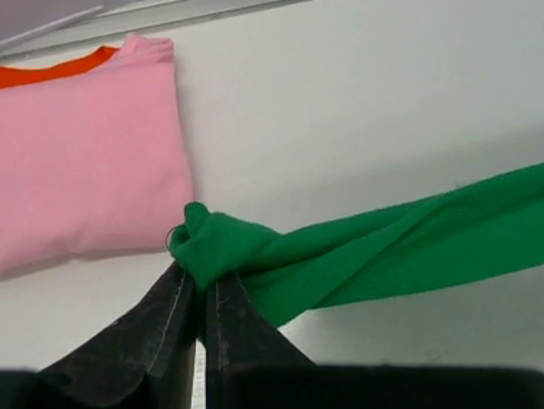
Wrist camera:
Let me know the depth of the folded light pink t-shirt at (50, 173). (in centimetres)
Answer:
50.9 centimetres
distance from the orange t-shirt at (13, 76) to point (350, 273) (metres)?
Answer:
0.557 metres
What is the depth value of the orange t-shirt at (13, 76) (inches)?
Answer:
23.4 inches
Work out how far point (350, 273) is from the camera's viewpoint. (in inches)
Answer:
6.0 inches
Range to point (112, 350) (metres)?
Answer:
0.085 metres
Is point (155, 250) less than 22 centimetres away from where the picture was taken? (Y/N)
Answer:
N
